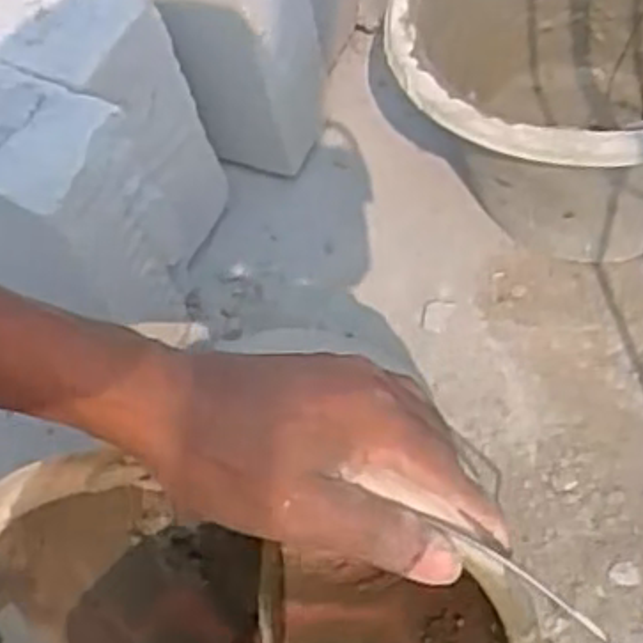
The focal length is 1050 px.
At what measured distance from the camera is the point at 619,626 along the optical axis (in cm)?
59.6

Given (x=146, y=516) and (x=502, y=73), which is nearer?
(x=146, y=516)

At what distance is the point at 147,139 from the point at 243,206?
0.174 meters

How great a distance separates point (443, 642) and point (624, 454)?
0.598 ft

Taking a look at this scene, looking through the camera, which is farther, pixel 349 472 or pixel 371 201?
pixel 371 201

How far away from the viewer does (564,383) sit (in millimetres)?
680

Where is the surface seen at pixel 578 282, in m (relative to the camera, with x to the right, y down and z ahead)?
(0.177, -0.027, 0.715)

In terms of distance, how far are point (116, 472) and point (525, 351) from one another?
0.353 meters

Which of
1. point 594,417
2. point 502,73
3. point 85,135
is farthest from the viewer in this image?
point 502,73

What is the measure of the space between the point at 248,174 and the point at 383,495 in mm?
424

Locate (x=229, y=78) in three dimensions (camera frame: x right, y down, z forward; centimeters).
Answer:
(-6.0, -15.8, 68.2)

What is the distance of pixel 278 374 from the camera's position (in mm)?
402

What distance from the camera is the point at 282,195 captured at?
0.786 meters

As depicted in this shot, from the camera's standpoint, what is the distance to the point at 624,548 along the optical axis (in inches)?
24.34

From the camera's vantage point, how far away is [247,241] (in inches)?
30.45

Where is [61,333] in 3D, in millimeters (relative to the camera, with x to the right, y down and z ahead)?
(-90, 4, 370)

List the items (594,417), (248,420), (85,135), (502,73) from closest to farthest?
(248,420)
(85,135)
(594,417)
(502,73)

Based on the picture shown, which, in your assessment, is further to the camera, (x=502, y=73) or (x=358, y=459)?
(x=502, y=73)

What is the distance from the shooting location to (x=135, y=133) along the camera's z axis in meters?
0.597

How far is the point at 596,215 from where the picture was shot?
65.7 centimetres

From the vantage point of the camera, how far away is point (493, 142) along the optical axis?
57.7cm

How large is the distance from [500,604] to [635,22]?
478mm

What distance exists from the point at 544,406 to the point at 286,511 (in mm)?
331
